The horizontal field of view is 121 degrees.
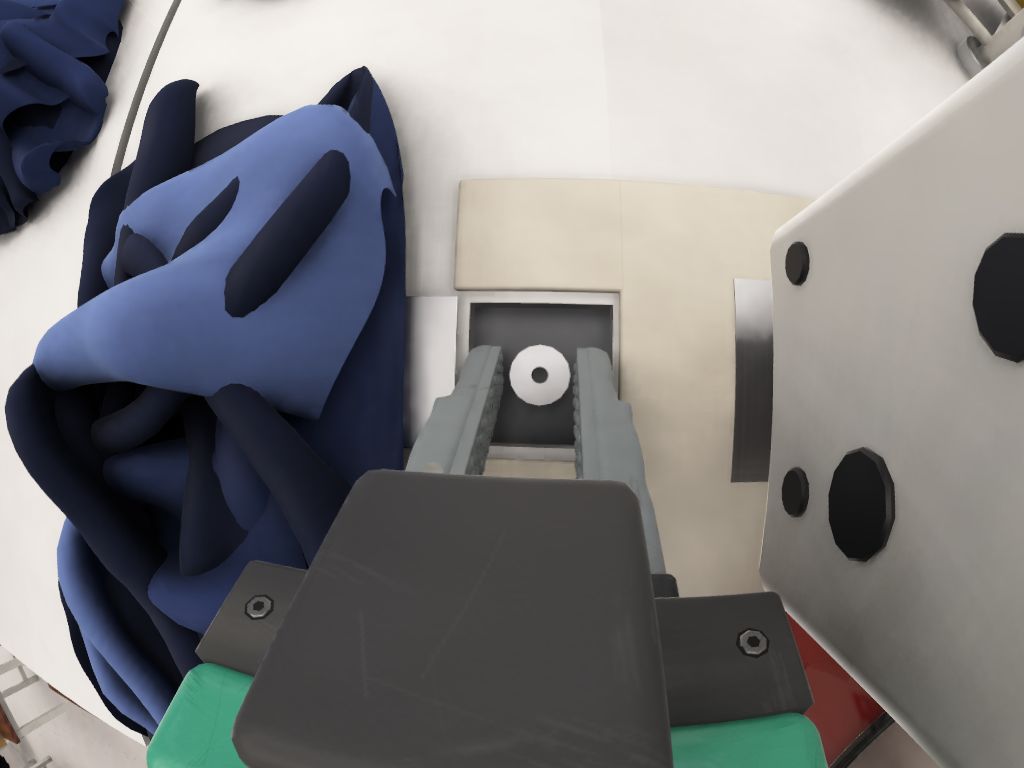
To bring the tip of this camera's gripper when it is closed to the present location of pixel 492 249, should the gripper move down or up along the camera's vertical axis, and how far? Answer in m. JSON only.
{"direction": "up", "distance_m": 0.042}

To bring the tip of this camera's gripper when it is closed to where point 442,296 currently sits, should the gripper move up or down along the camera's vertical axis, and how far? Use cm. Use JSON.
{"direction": "up", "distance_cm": 2.5}

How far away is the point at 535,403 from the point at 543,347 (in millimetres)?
20

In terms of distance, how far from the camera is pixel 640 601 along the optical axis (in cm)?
3.5

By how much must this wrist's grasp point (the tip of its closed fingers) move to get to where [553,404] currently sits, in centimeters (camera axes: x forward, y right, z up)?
(0.7, 0.6, -1.3)

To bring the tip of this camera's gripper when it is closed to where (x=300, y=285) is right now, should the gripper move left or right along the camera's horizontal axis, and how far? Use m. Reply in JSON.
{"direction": "left", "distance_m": 0.068}

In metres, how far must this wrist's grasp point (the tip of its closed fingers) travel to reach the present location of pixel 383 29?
0.171

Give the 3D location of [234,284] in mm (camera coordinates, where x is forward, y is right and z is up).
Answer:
(105, -69, 25)

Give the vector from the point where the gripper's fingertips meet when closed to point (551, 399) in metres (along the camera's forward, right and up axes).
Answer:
(-0.002, 0.004, -0.011)

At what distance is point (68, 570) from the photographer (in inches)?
4.58

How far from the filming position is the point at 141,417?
108 millimetres

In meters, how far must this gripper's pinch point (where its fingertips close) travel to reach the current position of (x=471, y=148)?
0.088

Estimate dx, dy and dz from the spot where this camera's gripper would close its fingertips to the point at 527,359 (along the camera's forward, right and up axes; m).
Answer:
(-0.001, -0.004, 0.003)

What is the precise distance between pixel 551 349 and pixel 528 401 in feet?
0.065

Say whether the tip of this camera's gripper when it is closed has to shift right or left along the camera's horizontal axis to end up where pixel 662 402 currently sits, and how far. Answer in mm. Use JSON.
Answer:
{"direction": "right", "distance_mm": 42}

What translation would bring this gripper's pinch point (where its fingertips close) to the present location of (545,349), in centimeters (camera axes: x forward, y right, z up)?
(-0.1, 0.2, 0.7)

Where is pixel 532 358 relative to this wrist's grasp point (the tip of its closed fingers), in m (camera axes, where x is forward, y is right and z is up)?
(-0.001, -0.002, 0.003)

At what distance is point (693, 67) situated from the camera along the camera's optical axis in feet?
0.529

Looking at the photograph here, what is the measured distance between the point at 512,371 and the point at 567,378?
1.9 cm

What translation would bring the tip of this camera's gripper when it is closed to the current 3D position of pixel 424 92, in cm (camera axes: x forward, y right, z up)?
(0.3, -4.5, 11.4)
